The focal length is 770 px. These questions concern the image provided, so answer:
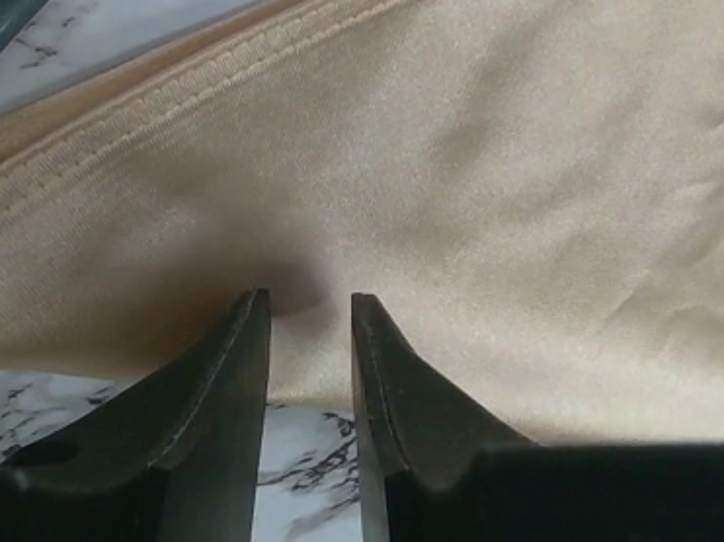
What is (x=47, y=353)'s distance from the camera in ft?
0.471

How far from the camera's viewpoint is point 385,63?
5.61 inches

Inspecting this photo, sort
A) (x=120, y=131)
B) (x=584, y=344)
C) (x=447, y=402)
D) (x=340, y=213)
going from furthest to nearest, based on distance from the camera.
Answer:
(x=584, y=344) > (x=340, y=213) > (x=120, y=131) > (x=447, y=402)

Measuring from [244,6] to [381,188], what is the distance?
0.045 m

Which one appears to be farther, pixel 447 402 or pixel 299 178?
pixel 299 178

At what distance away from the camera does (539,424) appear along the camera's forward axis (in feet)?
0.669

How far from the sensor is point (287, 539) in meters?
0.192

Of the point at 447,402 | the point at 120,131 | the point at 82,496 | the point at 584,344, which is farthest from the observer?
the point at 584,344

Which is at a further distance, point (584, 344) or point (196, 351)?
point (584, 344)

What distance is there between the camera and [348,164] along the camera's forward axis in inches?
5.86

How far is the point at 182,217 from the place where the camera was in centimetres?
14.1

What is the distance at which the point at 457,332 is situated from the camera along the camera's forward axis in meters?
0.180

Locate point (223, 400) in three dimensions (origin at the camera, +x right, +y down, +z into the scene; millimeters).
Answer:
(-17, 16, 97)

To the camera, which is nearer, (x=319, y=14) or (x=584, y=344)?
(x=319, y=14)

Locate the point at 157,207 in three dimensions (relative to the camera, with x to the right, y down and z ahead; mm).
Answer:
(-38, -12, 139)

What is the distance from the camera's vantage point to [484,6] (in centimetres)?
14.5

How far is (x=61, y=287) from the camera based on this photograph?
0.138m

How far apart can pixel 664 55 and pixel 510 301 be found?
6.5 cm

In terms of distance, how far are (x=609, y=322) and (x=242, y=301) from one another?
103mm

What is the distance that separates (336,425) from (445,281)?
0.043 metres

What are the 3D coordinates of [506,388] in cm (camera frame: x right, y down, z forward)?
(3.6, 2.9, 19.4)

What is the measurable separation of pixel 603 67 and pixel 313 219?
70 millimetres

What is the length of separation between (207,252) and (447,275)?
0.054m
